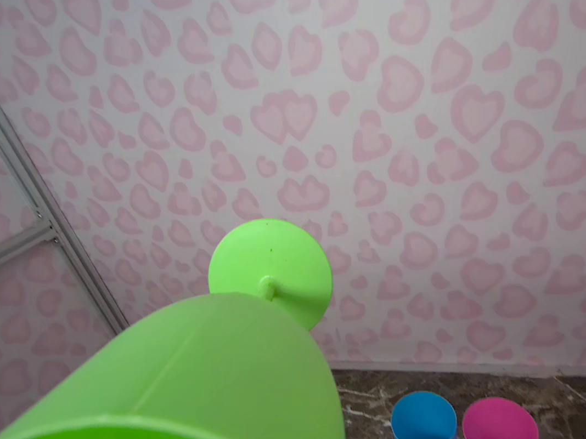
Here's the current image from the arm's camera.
Find the distance between the point at <441, 87> and the camera.
0.535m

Need to know how much deeper the point at <93, 261> is than the point at <321, 67>.
0.368m

From where this photo was taken, how far away is the point at <173, 216>?
0.817m

The point at <361, 225> to the point at <321, 67>, how far?
0.253m

Measure the straight-line distance from the point at <441, 87> to the point at <93, 261>.
0.862m

